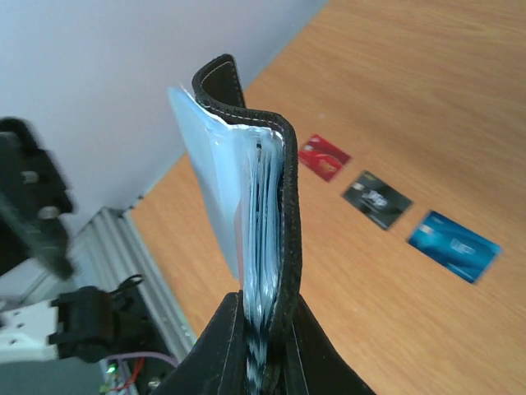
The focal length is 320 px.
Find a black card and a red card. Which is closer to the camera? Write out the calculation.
Black card: at (380, 202), depth ≈ 44.3 cm
Red card: at (325, 160), depth ≈ 51.1 cm
Depths: 44.3 < 51.1
Closer: black card
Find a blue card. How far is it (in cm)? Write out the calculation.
Pixel: (463, 251)
Edges: (442, 264), (465, 228)
Size in the image = √((465 - 442)² + (264 - 228)²) = 43 px
Actual size ≈ 5.1 cm
Distance = focal length × actual size / size in the image = 320 × 5.1 / 43 = 38.0 cm
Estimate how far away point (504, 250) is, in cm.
35.5
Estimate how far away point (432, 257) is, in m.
0.385
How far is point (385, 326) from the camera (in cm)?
37.8
